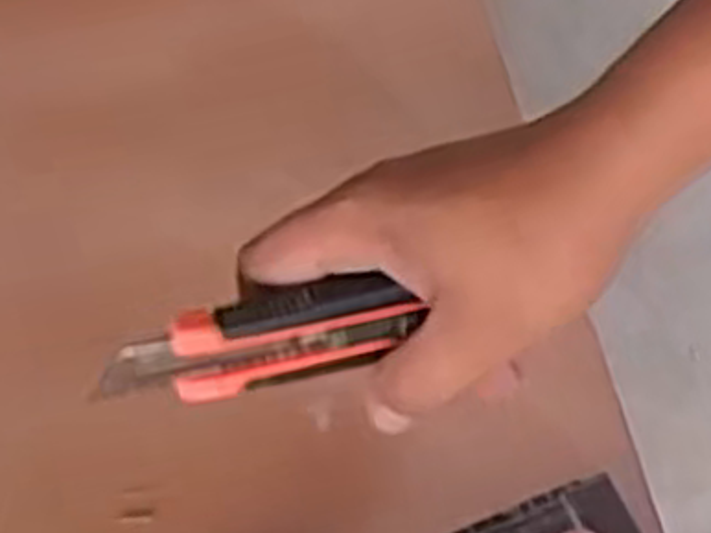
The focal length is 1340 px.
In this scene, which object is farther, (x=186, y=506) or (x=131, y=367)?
(x=186, y=506)

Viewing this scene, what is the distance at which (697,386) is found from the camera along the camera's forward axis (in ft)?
4.888

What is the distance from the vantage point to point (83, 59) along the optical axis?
606mm

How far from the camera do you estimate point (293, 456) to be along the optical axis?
493 mm

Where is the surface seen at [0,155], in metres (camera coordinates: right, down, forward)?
(-0.150, -0.047, 0.579)

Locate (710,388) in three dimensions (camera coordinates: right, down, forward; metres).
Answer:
(0.398, 0.137, 1.492)

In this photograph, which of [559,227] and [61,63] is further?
[61,63]

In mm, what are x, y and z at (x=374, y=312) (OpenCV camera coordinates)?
(7, 15, 441)

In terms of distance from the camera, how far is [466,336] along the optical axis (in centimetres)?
41.6

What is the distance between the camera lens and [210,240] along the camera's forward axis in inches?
21.46

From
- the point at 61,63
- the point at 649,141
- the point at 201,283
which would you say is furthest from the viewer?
the point at 61,63

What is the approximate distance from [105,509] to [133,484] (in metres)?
0.013

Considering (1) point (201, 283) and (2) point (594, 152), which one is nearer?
(2) point (594, 152)

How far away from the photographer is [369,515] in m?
0.480

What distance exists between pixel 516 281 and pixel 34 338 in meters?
0.215

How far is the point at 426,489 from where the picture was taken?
1.585ft

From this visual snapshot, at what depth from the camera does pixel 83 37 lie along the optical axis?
0.615 meters

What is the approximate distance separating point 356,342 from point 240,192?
5.23 inches

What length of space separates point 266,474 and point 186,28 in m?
0.227

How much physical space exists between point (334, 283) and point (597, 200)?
9.1 centimetres

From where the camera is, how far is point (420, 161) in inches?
17.24

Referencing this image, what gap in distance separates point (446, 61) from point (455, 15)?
0.096ft

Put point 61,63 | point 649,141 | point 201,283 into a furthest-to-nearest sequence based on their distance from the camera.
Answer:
point 61,63
point 201,283
point 649,141
